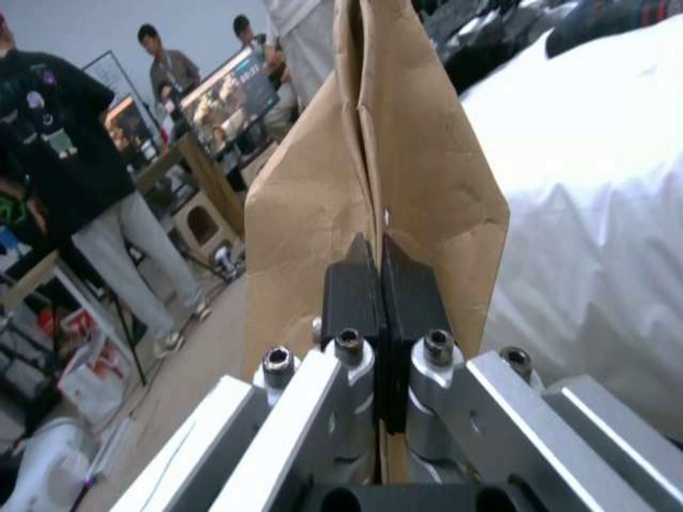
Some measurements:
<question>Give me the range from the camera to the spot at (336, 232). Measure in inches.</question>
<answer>5.5</answer>
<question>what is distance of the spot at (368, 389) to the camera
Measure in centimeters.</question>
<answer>8.8</answer>
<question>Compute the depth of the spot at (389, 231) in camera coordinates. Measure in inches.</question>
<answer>5.5</answer>
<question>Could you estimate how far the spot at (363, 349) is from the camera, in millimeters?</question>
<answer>88</answer>
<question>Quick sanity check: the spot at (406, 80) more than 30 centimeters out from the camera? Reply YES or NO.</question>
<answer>NO</answer>
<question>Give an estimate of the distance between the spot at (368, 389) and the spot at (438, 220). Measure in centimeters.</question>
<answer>7.5</answer>
